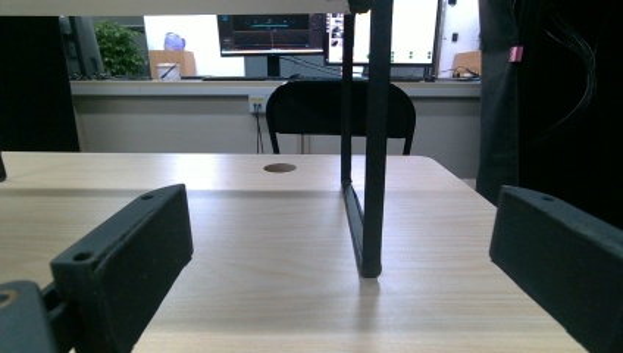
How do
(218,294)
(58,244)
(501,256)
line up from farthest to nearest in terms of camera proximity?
1. (58,244)
2. (218,294)
3. (501,256)

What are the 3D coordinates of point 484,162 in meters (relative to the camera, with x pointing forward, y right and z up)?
(1.256, 0.688, 0.049)

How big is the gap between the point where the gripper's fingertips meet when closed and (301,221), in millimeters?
202

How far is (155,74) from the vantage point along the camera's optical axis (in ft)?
14.190

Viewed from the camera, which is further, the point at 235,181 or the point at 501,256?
the point at 235,181

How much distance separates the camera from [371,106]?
0.618 ft

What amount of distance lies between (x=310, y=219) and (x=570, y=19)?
131.0cm

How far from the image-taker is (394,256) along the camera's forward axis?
250 millimetres

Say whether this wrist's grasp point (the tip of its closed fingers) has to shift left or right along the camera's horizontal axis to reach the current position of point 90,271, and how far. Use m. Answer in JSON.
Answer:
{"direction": "left", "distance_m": 0.046}

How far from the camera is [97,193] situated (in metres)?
0.383

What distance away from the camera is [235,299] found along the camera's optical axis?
20.3cm

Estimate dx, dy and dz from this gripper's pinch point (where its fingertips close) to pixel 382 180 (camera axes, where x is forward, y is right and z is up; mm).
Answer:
(87, 36, 3)

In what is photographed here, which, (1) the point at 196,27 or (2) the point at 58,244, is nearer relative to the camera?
(2) the point at 58,244

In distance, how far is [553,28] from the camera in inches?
43.59

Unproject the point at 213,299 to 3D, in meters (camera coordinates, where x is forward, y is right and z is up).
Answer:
(0.203, -0.062, -0.079)

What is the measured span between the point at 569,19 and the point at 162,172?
53.95 inches

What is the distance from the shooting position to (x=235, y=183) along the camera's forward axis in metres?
0.417

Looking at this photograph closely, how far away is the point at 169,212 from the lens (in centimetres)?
8.0

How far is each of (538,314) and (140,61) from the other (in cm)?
496.0

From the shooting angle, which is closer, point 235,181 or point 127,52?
point 235,181

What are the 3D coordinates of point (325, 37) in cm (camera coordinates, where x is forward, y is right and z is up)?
(173.7, 8.3, 75.0)

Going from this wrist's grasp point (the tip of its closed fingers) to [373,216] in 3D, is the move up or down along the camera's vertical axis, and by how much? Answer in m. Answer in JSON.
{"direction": "down", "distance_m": 0.020}

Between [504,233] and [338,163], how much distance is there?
0.413 m

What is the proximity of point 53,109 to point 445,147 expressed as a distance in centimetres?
172.5

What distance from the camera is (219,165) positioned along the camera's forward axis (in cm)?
49.7

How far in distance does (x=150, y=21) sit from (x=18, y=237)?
195.63 inches

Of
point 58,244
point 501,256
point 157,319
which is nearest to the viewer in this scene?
point 501,256
